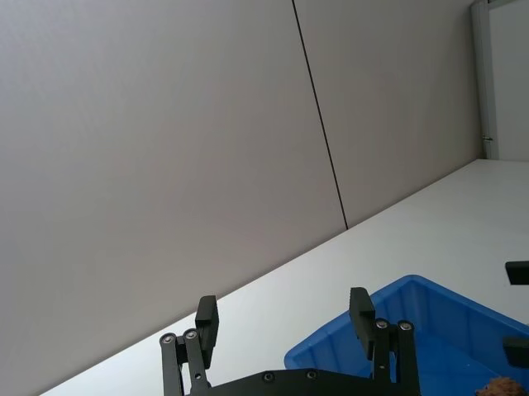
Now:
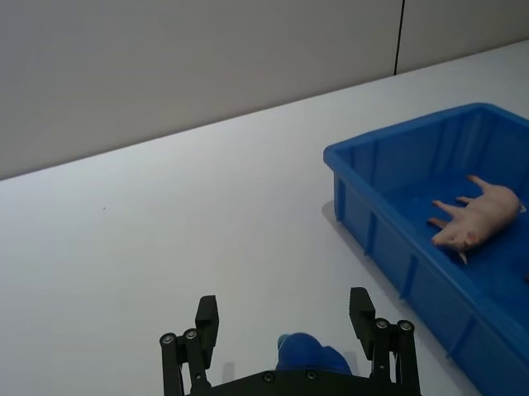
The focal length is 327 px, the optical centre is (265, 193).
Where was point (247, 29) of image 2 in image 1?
[210, 228]
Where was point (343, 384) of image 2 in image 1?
on the gripper
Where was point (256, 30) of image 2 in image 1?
[218, 227]
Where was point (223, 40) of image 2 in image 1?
[191, 242]
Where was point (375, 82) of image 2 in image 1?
[332, 241]
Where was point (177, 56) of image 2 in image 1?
[151, 264]
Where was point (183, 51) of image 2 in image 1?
[157, 259]
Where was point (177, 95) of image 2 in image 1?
[155, 296]
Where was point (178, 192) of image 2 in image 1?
out of view
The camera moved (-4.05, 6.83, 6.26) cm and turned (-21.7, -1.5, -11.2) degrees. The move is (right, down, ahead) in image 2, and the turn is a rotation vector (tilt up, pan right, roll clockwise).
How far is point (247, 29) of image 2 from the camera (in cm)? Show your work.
In image 1: (210, 228)
Lens distortion: small
With the camera's turn undone = (210, 228) rotated by (21.7, 1.5, 11.2) degrees = (223, 92)
Shift in y = 92 − 29 = 63 px
Pixels from centre = 92 − 193 = -101 px
Depth = (focal length × move down − pixels from centre × move ahead) / shift = (327 × 6.83 − (-101) × 6.26) / 63 = (2233.41 − (-632.26)) / 63 = 2865.67 / 63 = 45.5 cm
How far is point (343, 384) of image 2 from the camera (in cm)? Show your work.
In image 1: it moves with the camera, so can't triangulate
Estimated depth ≈ 11.6 cm
